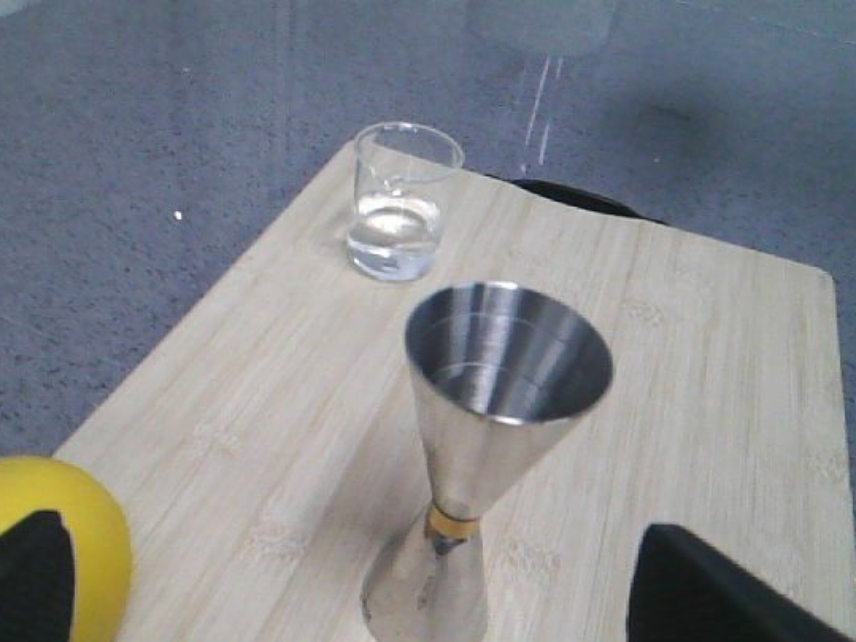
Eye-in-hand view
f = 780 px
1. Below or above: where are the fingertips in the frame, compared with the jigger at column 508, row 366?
In the frame, the fingertips are below the jigger at column 508, row 366.
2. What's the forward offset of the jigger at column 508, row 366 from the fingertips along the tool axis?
Roughly 8.3 cm ahead of the tips.
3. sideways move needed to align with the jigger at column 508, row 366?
My estimate is 3.9 cm right.
